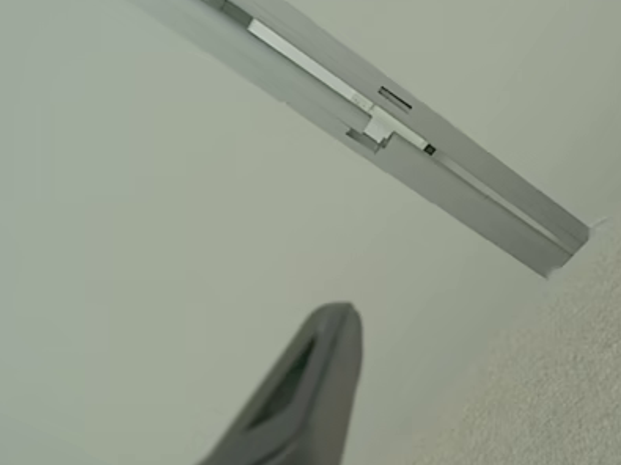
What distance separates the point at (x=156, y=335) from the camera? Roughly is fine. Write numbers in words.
ninety-three centimetres

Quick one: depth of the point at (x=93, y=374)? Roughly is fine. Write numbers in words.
ninety-eight centimetres

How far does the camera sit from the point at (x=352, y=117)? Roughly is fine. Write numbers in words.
seventy-six centimetres

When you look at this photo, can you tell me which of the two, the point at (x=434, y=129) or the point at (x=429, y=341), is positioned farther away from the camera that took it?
the point at (x=429, y=341)

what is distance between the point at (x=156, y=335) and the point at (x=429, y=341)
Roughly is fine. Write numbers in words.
thirty-one centimetres

